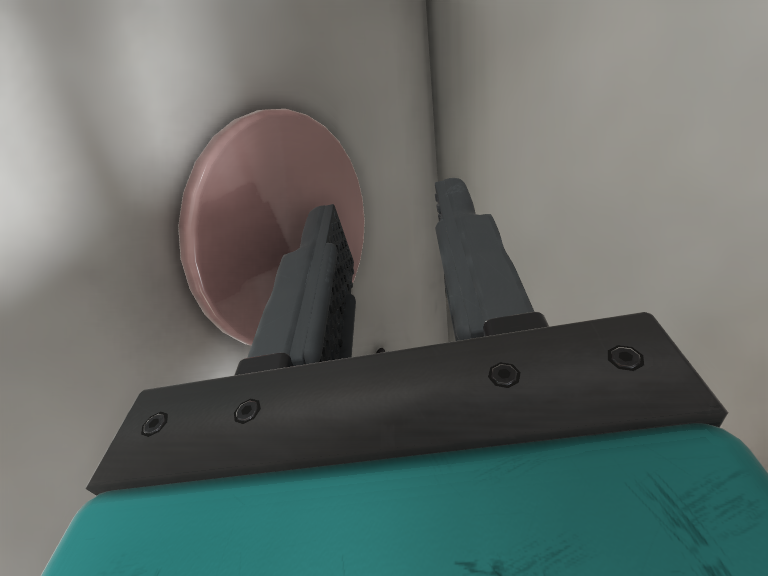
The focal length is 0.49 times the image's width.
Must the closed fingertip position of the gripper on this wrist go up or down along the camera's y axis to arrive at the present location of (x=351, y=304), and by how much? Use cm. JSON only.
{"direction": "down", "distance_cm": 3.0}

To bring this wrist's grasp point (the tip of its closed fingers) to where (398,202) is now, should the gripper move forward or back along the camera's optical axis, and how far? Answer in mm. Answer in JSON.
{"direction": "forward", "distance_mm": 86}

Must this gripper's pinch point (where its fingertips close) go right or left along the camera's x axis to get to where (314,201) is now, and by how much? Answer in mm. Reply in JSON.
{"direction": "left", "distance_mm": 32}

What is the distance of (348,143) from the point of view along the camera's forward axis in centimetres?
18.9

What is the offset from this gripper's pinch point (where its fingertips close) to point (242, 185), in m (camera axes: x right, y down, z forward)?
(-0.051, -0.010, -0.019)

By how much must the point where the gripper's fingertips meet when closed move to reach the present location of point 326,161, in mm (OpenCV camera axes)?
(-27, -29, 15)

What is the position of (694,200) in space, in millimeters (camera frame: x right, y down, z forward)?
(166, -47, 208)

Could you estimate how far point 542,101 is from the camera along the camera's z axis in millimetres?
221

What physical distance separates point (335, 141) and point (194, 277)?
8.4cm

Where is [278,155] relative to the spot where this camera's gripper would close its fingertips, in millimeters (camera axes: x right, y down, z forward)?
(-42, -24, -8)

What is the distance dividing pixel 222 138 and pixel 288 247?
46mm

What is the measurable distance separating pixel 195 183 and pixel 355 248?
8.7cm

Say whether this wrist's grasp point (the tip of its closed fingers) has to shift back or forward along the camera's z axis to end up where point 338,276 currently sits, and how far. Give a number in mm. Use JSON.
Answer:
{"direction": "back", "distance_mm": 22}

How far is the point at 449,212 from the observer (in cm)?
12.1

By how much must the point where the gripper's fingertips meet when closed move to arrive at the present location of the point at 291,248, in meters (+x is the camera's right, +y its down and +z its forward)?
(-0.040, 0.009, 0.006)

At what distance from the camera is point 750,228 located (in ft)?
0.660

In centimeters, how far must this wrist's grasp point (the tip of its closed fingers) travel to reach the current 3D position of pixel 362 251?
6.5

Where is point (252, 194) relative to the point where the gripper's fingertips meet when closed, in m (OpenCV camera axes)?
(-0.049, -0.008, -0.014)

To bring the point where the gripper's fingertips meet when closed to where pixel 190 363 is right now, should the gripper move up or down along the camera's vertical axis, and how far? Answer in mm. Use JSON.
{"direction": "down", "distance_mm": 51}

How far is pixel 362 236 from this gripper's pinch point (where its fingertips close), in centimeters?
4.9
